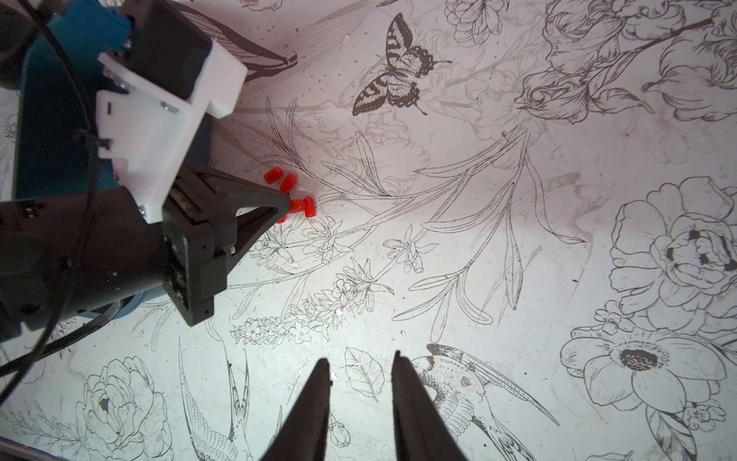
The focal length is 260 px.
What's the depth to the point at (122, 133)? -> About 12.4 cm.
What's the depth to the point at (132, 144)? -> About 12.6 cm.
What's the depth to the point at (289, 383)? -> About 25.0 cm.
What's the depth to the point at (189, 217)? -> About 13.3 cm.
